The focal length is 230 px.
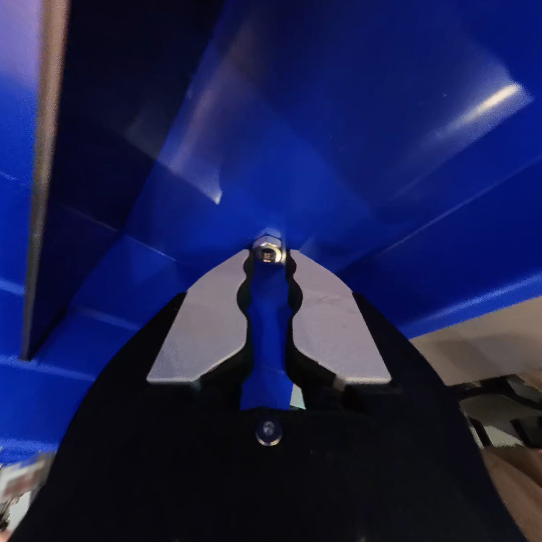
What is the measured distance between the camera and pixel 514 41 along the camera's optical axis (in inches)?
2.87

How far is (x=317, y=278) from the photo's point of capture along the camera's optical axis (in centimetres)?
10.1

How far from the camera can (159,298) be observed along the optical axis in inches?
5.38

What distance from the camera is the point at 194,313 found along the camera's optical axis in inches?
3.27

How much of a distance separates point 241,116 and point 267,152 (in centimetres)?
1.7

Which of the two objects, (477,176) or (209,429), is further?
(477,176)

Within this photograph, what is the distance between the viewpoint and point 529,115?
8.8 centimetres

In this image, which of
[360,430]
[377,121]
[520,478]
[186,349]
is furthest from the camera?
[520,478]

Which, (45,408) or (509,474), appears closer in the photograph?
(45,408)

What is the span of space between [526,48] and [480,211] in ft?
0.194

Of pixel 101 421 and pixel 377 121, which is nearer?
pixel 101 421

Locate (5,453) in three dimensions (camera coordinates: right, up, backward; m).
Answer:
(-0.213, -0.146, -0.182)

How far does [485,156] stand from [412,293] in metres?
0.068

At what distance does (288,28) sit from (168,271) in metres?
0.131

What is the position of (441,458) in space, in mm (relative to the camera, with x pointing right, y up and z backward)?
(36, -40, -48)

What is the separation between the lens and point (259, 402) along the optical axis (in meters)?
0.150

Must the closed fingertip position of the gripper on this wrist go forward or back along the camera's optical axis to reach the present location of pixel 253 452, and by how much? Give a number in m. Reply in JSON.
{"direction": "back", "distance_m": 0.097}

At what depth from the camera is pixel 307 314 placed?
0.083 m

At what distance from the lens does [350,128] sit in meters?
0.093

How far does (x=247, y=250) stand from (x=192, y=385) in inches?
2.93

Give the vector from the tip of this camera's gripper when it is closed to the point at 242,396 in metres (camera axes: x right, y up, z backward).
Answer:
(-0.018, -0.089, 0.000)

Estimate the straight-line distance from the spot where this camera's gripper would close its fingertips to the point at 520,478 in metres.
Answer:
0.284

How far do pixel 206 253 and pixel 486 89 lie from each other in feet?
0.489

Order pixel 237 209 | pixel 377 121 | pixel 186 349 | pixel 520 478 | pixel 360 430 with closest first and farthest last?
pixel 360 430
pixel 186 349
pixel 377 121
pixel 237 209
pixel 520 478

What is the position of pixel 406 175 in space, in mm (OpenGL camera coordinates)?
(64, 45, -107)

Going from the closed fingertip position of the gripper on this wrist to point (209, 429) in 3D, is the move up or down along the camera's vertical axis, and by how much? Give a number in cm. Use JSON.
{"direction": "down", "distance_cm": 4.4}

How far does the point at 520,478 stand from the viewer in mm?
190
